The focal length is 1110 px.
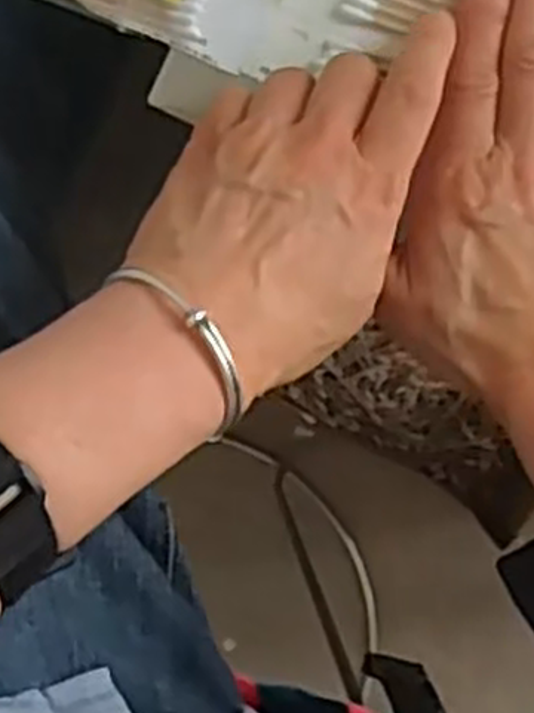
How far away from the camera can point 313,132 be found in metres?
0.369

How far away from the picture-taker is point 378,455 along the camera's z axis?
0.891 metres

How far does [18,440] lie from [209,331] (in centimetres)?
6.8

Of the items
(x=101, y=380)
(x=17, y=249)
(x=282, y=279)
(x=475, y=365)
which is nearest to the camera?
(x=101, y=380)

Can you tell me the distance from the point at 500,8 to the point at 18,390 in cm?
22.4

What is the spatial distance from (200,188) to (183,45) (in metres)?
0.073

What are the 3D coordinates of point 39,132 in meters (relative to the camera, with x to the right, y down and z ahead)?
(-0.109, -0.108, 0.522)

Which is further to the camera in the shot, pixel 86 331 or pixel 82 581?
pixel 82 581

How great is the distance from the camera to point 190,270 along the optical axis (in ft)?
1.146

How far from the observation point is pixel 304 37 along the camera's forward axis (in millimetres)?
410

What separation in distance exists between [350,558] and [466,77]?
58.1 centimetres

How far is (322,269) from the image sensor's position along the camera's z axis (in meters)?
0.361

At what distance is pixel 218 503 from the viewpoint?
906 mm

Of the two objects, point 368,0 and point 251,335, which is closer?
point 251,335

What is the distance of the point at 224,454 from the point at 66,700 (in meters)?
0.505

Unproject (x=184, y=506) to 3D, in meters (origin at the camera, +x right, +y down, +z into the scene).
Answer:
(-0.067, 0.120, 0.903)

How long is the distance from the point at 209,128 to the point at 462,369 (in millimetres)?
125

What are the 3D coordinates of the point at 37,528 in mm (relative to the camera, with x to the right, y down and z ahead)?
(-63, 47, 305)

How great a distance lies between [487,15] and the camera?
0.401 m

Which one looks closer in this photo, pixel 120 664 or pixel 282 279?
pixel 282 279

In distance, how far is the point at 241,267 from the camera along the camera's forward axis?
351mm

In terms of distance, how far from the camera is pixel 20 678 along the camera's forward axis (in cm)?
40.4

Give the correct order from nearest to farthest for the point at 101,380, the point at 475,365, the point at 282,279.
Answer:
the point at 101,380 < the point at 282,279 < the point at 475,365
